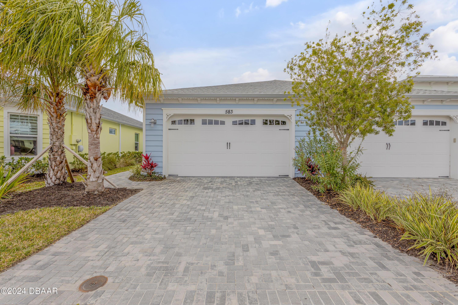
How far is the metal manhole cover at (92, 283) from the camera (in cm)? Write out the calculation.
Edges: (78, 289), (107, 277)
True size ≈ 29.6 cm
Apparent size = √((107 − 78)² + (289 − 277)²) = 31 px
Focal length ≈ 200 px
Depth = focal length × true size / apparent size = 200 × 29.6 / 31 = 191.0 cm
